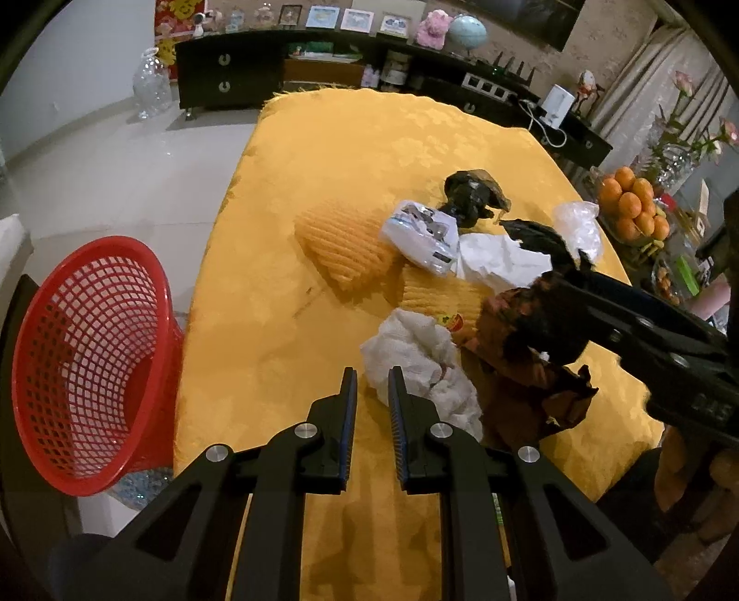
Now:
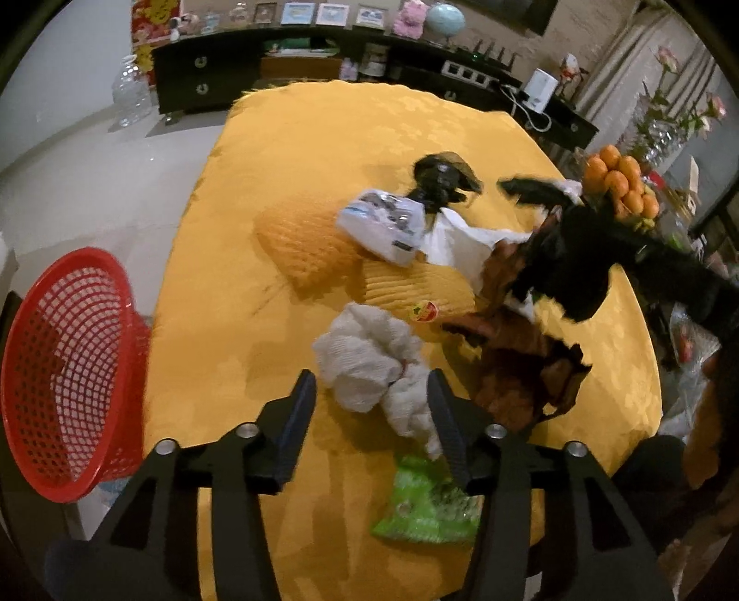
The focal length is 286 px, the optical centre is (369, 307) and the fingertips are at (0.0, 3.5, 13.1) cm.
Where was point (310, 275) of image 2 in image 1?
[352, 280]
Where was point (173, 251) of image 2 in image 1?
[210, 247]
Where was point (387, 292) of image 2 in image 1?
[422, 301]
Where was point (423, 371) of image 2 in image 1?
[459, 375]
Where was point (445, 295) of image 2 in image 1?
[472, 308]
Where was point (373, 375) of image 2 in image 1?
[420, 376]
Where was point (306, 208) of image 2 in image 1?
[346, 214]
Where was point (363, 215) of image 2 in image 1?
[407, 226]
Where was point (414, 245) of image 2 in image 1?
[452, 258]
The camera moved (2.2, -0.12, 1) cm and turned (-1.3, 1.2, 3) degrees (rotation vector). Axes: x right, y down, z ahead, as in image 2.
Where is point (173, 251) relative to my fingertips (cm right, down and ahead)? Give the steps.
Match in image 1: (210, 247)
Lens distortion: too large to triangulate
Depth: about 18.0 cm
Right of the camera: about -15.1 cm
Down from the camera: about -4.4 cm
Offset = (right, down, depth) - fingertips = (-15.1, -4.4, 18.0) - (0.0, 3.5, 13.1) = (-15.1, -7.9, 4.9) cm
Would closing now pinch that exact spot? no
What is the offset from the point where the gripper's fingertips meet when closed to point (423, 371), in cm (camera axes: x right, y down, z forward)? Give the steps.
Match in image 1: (459, 375)
Lens distortion: too large to triangulate
Depth: about 14.3 cm
Right of the camera = (x - centre x) * depth / focal length = (423 - 369) * 14.3 / 286 = 2.7 cm
Down from the camera = (y - centre y) * depth / focal length = (371 - 307) * 14.3 / 286 = 3.2 cm
Offset = (right, down, depth) - fingertips = (2.7, 3.2, 14.3) - (0.0, 3.5, 13.1) = (2.7, -0.3, 1.2) cm
Would closing now pinch that exact spot? maybe
